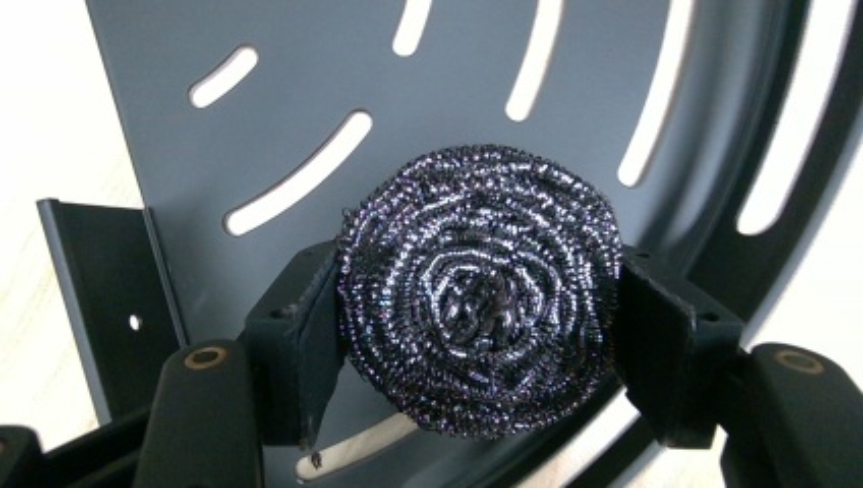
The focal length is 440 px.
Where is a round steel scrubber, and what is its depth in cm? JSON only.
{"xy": [481, 238], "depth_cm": 8.1}
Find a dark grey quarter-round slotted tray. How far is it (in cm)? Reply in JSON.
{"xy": [216, 151], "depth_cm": 13.9}
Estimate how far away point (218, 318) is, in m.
0.140
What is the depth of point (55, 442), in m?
0.142
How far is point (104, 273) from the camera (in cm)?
11.4
